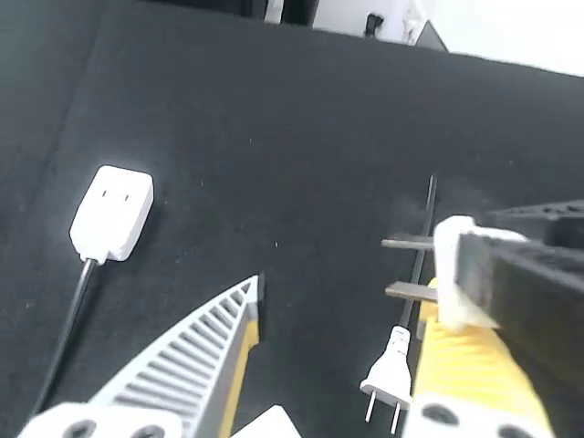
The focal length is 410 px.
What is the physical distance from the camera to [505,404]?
0.255ft

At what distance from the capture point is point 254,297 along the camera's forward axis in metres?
0.116

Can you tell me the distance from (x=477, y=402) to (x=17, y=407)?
18.4 cm

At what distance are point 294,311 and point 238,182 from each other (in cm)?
9.8

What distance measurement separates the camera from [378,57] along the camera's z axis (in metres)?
0.435

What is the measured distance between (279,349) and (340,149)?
0.570 ft

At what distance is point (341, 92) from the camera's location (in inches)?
15.04

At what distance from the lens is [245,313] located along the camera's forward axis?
11.0cm

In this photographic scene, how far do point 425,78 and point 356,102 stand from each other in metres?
0.105

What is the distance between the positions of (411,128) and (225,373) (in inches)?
12.92

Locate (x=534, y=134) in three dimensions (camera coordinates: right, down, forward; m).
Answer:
(0.250, -0.078, 0.413)

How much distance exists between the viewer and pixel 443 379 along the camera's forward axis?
0.279 feet

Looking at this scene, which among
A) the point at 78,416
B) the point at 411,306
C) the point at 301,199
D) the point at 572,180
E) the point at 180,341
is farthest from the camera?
the point at 572,180

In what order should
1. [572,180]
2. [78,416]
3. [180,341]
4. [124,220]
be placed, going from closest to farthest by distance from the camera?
1. [78,416]
2. [180,341]
3. [124,220]
4. [572,180]

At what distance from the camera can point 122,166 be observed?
26.9 centimetres

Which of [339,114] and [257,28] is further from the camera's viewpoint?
[257,28]

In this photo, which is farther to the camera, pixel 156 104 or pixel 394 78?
pixel 394 78

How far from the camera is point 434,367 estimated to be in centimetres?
8.9

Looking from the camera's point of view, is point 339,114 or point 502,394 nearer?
point 502,394

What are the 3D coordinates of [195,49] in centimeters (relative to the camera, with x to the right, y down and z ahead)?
(-7.6, -14.5, 36.9)

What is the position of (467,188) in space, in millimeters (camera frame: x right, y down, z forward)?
(151, -21, 340)

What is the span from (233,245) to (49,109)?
160 millimetres

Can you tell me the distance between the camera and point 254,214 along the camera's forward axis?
10.62 inches
